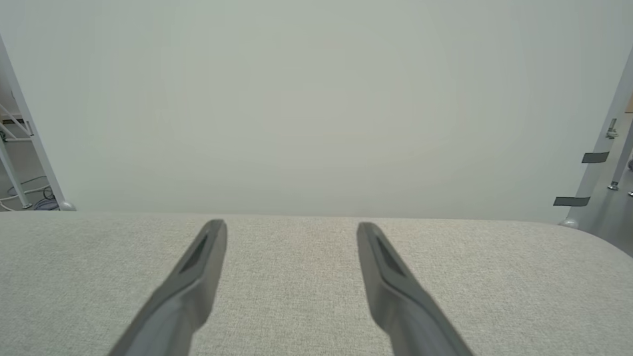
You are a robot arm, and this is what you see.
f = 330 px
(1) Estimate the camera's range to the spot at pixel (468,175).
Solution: 27.3 in
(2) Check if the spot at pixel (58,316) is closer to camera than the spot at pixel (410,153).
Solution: yes
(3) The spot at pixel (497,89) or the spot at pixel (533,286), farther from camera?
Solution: the spot at pixel (497,89)
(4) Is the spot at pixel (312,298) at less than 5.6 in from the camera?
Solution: no
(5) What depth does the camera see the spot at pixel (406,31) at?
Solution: 23.2 in
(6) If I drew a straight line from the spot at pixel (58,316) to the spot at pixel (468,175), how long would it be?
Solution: 27.8 in
